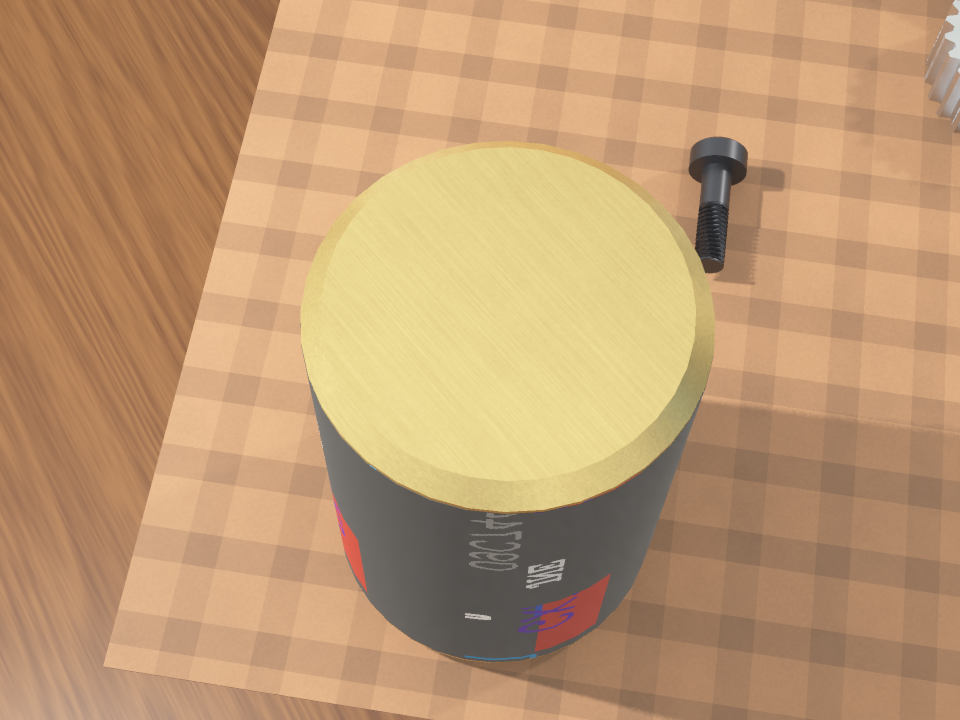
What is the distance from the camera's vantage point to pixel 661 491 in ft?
0.96

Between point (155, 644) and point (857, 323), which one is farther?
point (857, 323)

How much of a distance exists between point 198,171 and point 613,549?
3.049ft

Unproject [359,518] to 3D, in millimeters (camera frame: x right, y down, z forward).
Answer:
(-23, 31, 298)

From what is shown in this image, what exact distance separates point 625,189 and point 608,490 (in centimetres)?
5.7

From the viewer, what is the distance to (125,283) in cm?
113.3

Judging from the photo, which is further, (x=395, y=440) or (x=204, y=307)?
(x=204, y=307)

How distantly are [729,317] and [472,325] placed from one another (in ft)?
0.46

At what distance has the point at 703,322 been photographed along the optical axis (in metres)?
0.27

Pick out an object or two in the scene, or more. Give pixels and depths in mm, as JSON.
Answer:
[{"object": "bolt", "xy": [716, 182], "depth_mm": 396}]

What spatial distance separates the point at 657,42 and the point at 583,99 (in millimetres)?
29

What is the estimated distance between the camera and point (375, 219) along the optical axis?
27.6cm

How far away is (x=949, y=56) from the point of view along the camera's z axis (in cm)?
40.4

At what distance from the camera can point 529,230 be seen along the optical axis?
27.5 cm

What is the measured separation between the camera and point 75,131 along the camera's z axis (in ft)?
3.90

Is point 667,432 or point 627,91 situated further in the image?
point 627,91

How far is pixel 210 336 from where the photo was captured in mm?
388

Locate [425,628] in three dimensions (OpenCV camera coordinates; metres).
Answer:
(-0.012, 0.059, 0.336)
